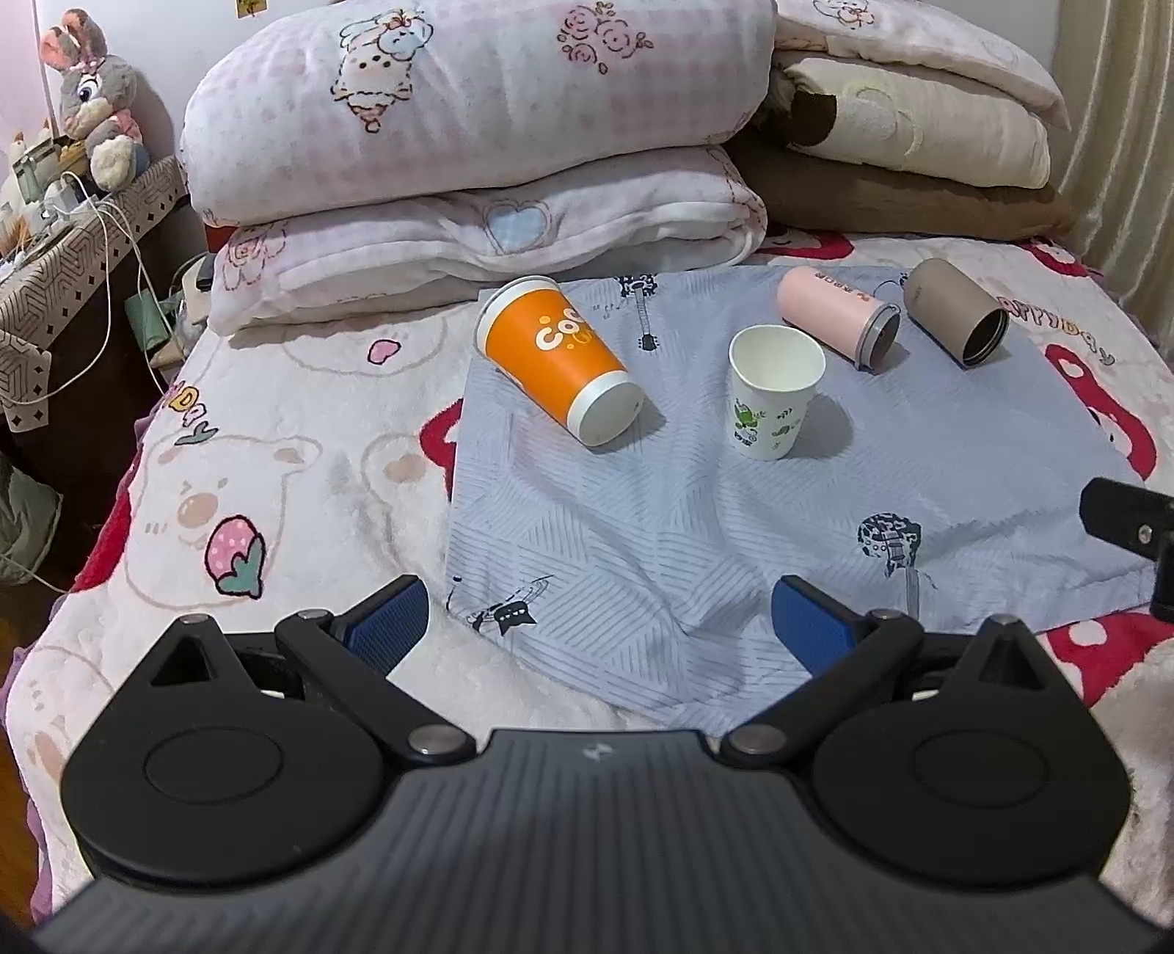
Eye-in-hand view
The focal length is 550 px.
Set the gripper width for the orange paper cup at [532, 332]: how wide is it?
68mm
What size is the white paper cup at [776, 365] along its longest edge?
97mm
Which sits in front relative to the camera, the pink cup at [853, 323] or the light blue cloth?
the light blue cloth
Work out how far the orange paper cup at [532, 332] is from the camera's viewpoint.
400mm
